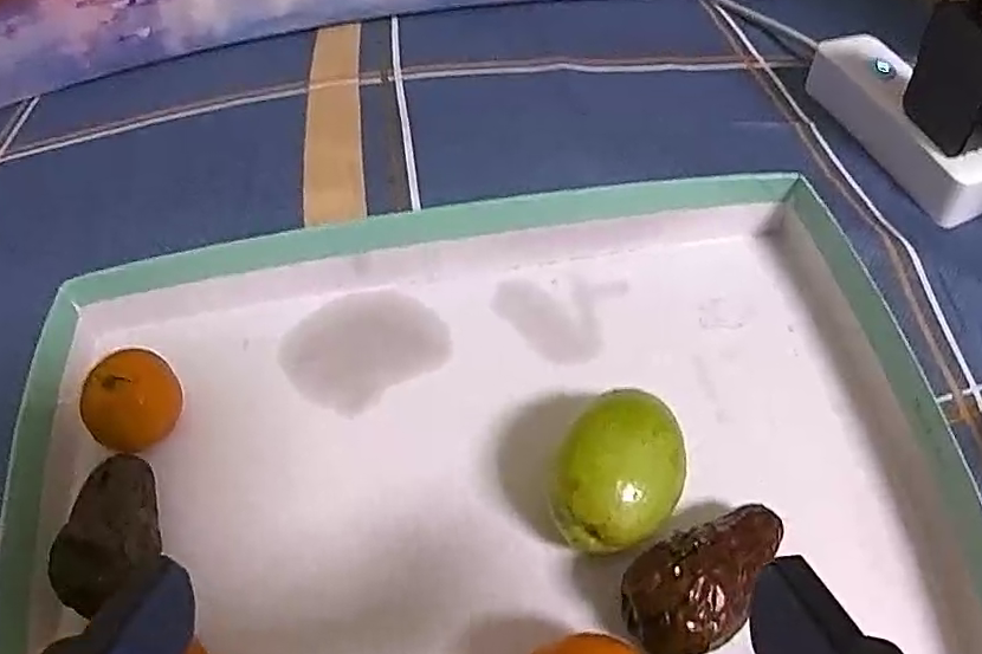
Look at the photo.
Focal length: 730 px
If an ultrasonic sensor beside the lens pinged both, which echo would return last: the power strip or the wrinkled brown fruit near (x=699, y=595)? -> the power strip
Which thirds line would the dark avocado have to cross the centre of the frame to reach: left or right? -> right
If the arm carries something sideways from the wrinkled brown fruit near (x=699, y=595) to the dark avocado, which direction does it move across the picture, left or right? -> left
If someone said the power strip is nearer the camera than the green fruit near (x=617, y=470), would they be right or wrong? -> wrong
